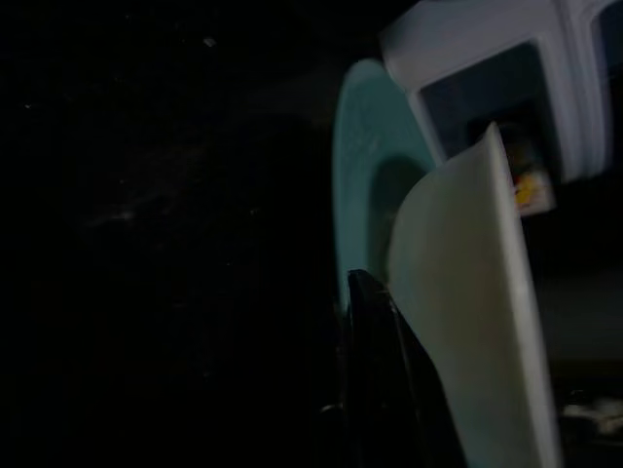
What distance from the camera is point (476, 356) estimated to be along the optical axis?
4.51 inches

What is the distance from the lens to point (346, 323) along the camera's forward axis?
0.276 ft

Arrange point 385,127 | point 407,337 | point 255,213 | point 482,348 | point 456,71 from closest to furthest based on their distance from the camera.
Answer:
point 407,337
point 482,348
point 255,213
point 385,127
point 456,71

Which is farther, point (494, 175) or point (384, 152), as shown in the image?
point (384, 152)

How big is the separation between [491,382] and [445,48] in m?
0.23

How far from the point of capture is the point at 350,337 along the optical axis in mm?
81

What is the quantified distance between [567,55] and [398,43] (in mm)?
107

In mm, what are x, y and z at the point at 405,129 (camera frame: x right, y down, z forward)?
(54, -61, 235)

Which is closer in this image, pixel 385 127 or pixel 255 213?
pixel 255 213

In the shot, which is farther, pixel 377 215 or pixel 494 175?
pixel 377 215

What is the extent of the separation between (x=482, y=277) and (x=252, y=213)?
3.26 inches

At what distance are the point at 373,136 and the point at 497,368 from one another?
0.12 meters

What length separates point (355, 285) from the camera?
3.75 inches

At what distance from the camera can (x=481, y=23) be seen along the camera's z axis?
250 millimetres

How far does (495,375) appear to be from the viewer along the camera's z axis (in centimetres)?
10.8

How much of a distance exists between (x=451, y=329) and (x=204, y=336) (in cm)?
7.4

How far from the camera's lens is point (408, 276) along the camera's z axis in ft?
0.48

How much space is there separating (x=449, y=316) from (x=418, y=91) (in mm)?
221

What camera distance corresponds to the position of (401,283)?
149 mm

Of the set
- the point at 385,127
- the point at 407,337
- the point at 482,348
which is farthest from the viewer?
the point at 385,127

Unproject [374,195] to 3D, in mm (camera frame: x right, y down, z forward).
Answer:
(28, -17, 188)

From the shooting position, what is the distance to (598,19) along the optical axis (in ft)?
0.78

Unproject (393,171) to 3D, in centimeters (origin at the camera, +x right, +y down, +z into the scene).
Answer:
(4.3, -3.3, 21.4)
